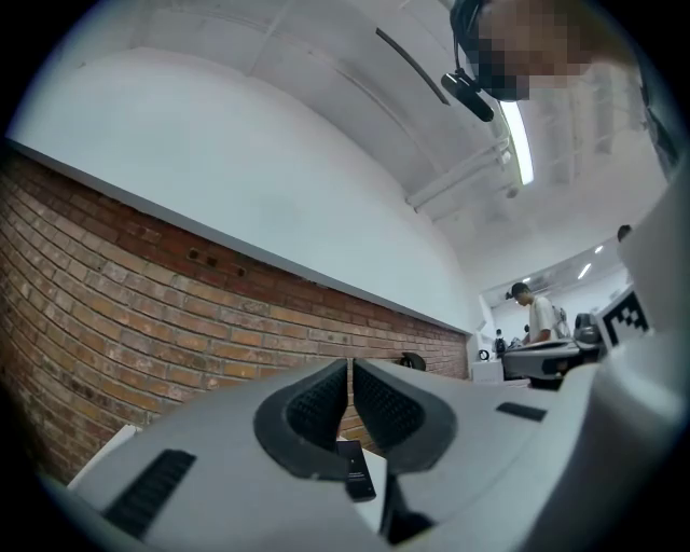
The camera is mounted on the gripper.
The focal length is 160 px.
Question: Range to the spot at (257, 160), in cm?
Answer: 60.0 cm

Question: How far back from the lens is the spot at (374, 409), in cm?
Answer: 7.6 cm

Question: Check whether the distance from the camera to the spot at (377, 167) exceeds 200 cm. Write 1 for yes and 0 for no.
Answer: 0

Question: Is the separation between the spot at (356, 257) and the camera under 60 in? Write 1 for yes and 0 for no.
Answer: 1

